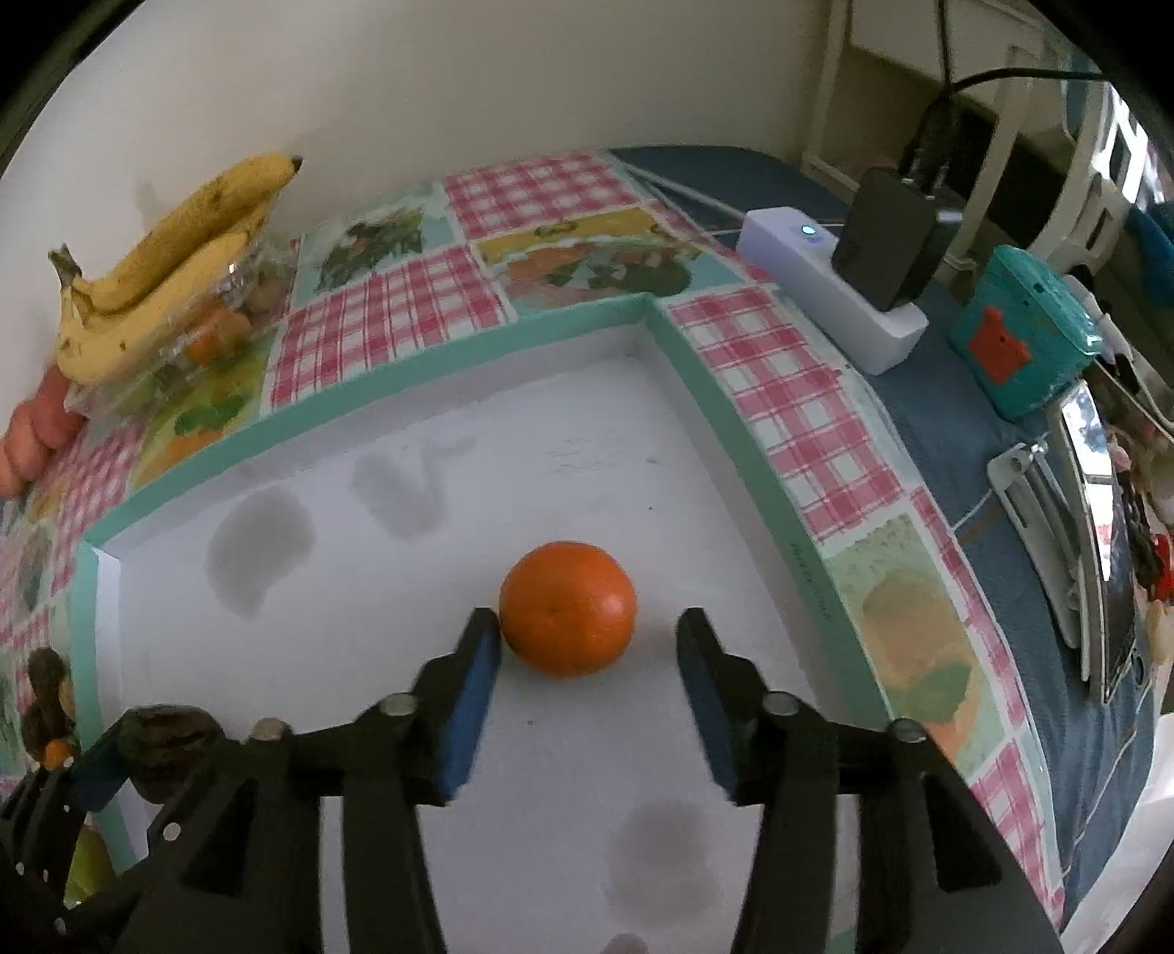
To fit around the orange, the fingers should spread 1.3 in.
Seen from the camera, the orange lies at a depth of 4.0 in.
